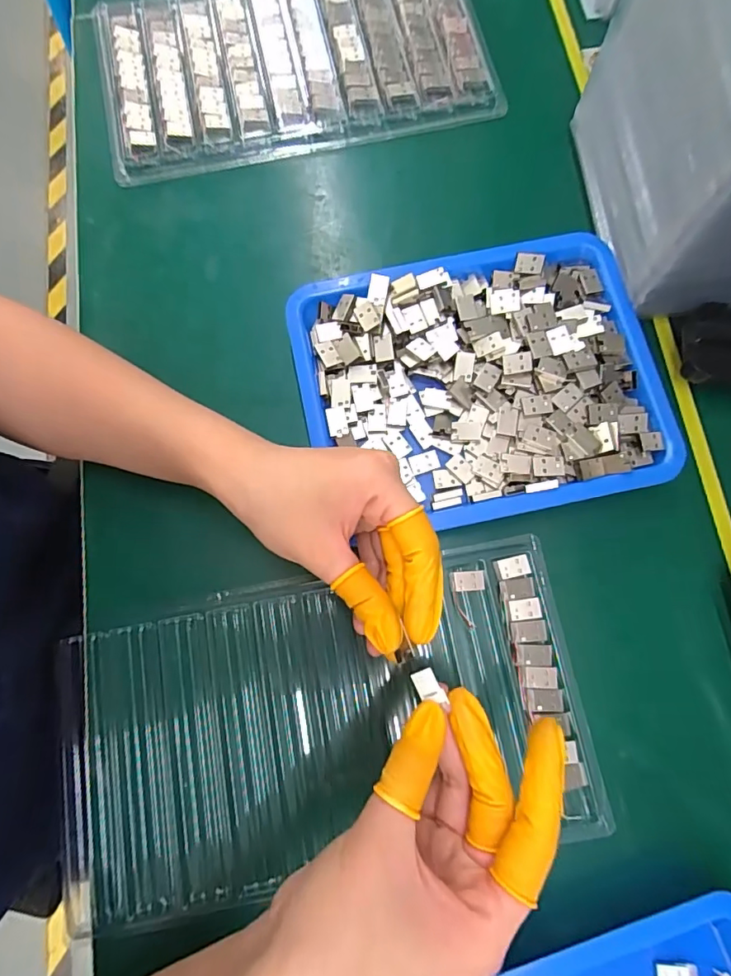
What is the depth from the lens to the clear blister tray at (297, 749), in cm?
28.5
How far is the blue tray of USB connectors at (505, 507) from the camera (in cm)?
31.7
